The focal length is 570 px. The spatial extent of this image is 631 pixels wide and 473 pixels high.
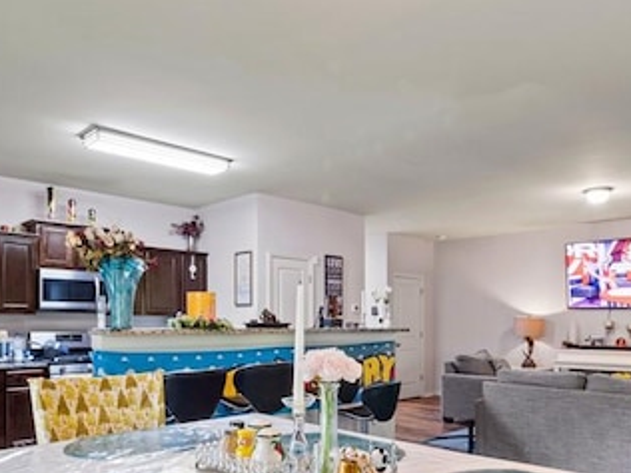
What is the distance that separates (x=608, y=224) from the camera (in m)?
7.48

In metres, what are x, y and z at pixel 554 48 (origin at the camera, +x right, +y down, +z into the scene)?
(1.16, -0.88, 2.90)

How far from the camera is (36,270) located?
526 cm

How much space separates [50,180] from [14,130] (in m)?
1.51

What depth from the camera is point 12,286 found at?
5097 millimetres

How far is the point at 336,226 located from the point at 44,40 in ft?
14.3

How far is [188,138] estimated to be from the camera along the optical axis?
4.19 m

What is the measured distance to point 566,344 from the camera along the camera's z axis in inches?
291

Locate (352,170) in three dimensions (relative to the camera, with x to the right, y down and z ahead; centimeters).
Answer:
(33, -54, 510)

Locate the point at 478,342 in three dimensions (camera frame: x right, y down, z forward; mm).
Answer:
(2469, 1635, 8444)

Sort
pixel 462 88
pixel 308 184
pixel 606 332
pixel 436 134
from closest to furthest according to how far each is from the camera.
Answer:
pixel 462 88 < pixel 436 134 < pixel 308 184 < pixel 606 332

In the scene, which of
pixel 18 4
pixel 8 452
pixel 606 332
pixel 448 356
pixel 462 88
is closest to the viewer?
pixel 8 452

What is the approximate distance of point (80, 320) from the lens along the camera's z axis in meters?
5.74

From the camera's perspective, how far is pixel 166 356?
11.5ft

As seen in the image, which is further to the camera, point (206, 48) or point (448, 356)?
point (448, 356)

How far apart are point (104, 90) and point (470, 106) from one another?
2158 millimetres

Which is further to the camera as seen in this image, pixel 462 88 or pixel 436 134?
pixel 436 134

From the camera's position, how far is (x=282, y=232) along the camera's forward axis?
621cm

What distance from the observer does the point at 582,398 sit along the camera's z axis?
145 inches

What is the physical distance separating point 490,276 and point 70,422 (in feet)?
23.7

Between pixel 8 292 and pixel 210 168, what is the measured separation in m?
2.16

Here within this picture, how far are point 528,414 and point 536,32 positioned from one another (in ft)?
8.34

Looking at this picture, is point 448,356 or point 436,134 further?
point 448,356
